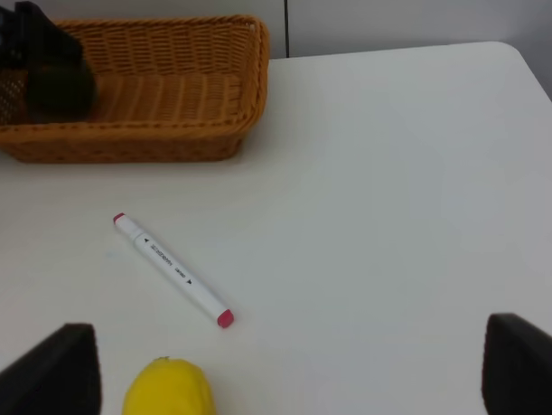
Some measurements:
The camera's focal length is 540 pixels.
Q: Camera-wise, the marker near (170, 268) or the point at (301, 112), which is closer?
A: the marker near (170, 268)
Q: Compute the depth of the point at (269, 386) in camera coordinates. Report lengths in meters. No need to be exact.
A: Roughly 0.39 m from the viewpoint.
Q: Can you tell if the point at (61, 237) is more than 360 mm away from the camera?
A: yes
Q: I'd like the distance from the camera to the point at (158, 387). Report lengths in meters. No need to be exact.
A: Estimated at 0.34 m.
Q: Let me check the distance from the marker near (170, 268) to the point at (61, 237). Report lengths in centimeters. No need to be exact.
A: Approximately 12 cm.
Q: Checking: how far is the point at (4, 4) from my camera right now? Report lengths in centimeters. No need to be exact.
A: It's about 62 cm away.
